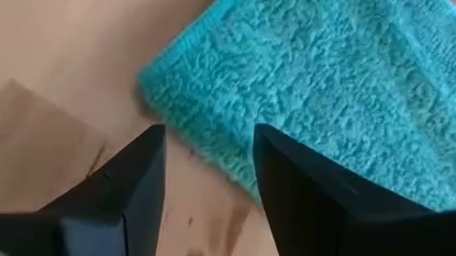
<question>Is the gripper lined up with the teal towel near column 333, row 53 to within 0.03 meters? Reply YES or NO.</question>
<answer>NO</answer>
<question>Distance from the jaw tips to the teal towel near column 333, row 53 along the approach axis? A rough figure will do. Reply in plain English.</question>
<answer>In the gripper's forward direction, the gap from the tips to the teal towel near column 333, row 53 measures 4 centimeters.</answer>
